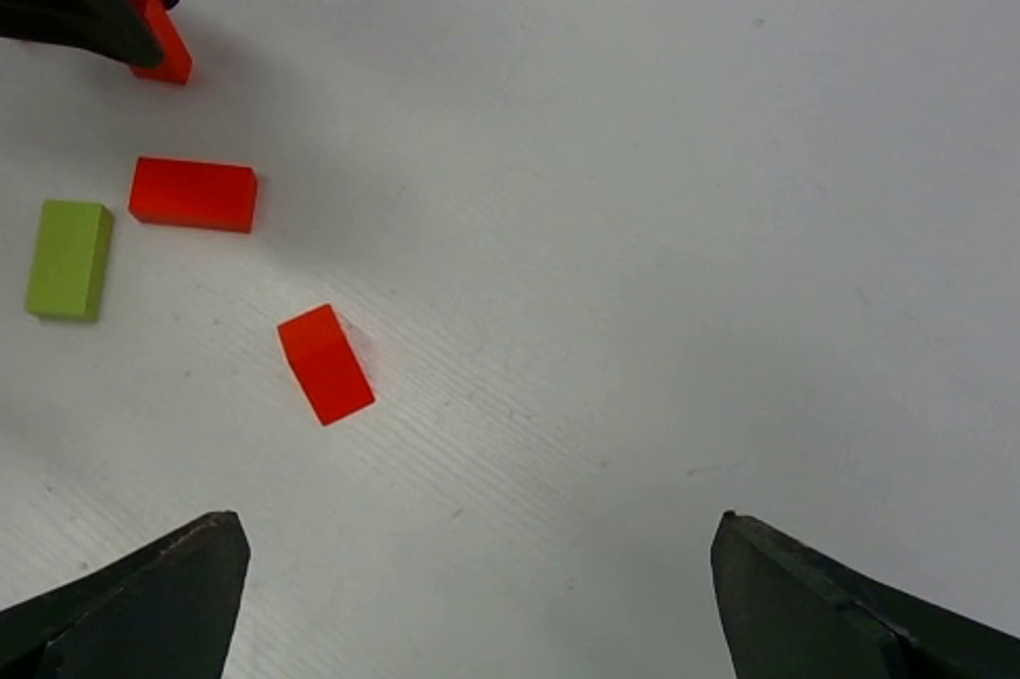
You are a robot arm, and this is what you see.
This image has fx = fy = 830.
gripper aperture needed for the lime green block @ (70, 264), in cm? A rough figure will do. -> Somewhere near 3 cm.
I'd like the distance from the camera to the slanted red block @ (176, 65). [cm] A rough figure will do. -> Roughly 36 cm.
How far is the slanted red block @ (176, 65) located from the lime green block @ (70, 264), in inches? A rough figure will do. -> It comes to 4 in.
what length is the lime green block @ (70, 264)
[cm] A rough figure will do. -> Roughly 5 cm at its longest.
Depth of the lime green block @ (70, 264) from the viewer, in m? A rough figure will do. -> Around 0.34 m.
